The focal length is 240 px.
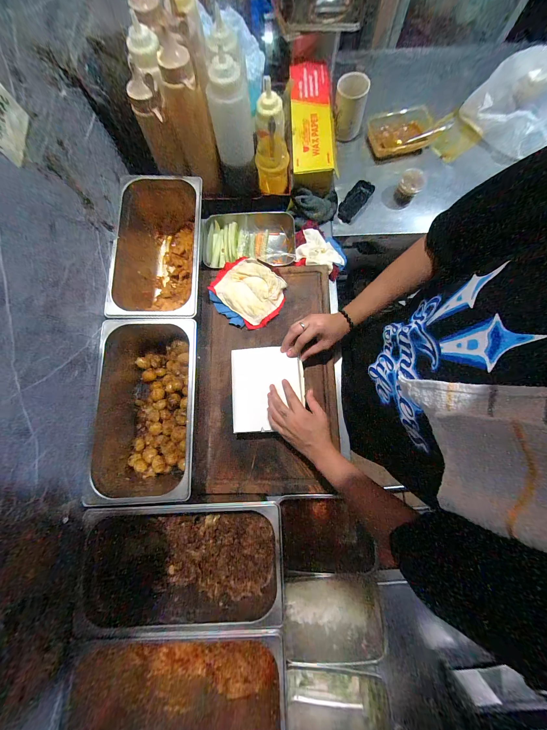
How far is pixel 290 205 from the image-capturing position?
607 mm

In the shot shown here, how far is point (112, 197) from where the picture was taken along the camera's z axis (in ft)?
1.564

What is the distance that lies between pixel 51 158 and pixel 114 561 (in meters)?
0.651

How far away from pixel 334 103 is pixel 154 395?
824 millimetres

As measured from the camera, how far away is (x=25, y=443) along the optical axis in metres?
0.306

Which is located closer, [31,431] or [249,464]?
[31,431]

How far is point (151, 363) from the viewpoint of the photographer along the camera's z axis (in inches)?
21.00

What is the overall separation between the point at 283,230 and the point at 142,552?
2.520 feet

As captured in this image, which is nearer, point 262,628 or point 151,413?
point 262,628

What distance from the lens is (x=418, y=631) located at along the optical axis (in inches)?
19.23

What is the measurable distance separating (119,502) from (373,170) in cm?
96.3

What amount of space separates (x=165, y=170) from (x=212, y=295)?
0.995ft

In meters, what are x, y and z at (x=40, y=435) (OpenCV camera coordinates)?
(-0.317, 0.095, 0.325)

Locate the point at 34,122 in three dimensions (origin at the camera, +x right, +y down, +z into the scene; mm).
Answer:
(-329, -334, 328)

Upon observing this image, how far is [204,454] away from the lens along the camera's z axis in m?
0.515

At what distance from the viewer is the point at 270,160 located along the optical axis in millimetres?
536

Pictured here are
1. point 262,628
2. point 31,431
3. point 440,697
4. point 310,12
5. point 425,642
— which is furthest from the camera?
point 310,12

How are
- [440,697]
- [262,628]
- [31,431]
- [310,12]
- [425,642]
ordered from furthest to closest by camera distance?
[310,12]
[425,642]
[440,697]
[262,628]
[31,431]

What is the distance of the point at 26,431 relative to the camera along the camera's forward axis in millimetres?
309

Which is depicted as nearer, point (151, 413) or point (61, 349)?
point (61, 349)

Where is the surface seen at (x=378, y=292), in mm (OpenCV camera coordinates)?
(196, -135, 445)

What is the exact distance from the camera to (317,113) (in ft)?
1.899

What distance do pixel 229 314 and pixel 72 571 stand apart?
1.716 ft
